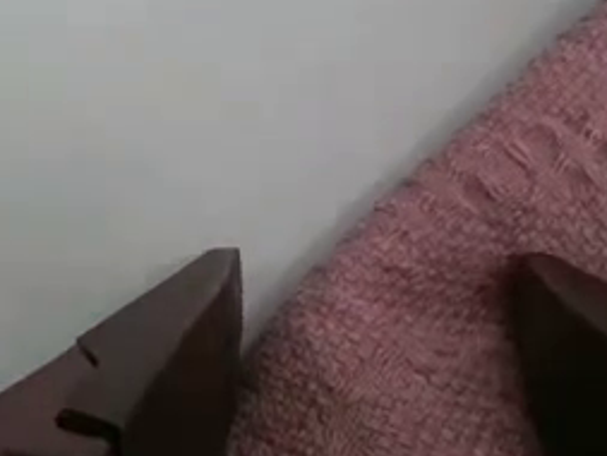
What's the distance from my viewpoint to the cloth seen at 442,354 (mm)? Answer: 117 millimetres
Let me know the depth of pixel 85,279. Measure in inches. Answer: 5.1 inches
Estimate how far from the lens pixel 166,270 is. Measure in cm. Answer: 13.4 centimetres
